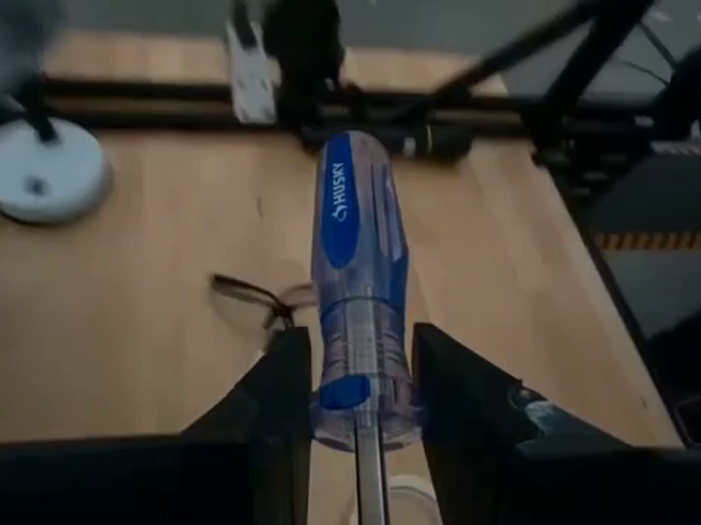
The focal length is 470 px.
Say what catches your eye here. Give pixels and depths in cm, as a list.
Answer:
- blue-handled screwdriver [361, 277]: 10.6 cm
- shaft [373, 489]: 8.2 cm

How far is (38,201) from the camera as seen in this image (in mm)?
461

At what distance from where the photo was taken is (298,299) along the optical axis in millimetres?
501

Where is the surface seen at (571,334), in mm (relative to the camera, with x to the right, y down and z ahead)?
(255, 84, 558)

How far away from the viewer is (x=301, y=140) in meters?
0.607

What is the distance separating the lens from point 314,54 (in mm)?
519

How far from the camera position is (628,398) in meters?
0.532

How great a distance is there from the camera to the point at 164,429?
407mm

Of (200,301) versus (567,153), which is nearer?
(200,301)

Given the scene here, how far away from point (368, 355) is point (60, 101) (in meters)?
0.622

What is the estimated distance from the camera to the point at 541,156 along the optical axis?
2.313ft

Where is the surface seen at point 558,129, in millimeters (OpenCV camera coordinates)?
(309, -199, 723)

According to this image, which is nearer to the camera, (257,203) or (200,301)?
(200,301)

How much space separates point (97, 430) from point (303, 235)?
0.287 m

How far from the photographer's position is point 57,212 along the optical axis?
1.551 ft

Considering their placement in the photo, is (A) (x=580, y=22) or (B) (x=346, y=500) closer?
(B) (x=346, y=500)

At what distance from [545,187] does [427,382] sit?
65.6 cm

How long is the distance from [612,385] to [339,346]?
21.21 inches
